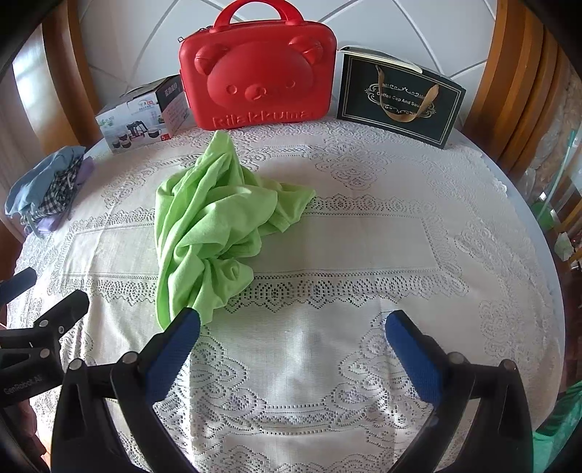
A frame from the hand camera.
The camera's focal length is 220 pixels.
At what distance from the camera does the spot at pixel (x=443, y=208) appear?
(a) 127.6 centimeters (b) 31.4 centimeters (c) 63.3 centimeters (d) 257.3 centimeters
(b)
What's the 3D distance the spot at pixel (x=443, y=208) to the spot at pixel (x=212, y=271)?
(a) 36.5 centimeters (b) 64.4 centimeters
(a)
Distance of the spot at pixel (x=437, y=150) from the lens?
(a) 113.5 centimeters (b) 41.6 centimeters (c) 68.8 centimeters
(b)
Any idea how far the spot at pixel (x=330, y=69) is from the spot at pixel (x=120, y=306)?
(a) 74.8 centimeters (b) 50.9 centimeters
(b)
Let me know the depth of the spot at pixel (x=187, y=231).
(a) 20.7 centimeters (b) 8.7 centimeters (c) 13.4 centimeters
(a)
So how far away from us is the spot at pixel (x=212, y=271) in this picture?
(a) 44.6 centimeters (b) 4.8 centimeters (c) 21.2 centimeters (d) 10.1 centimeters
(c)
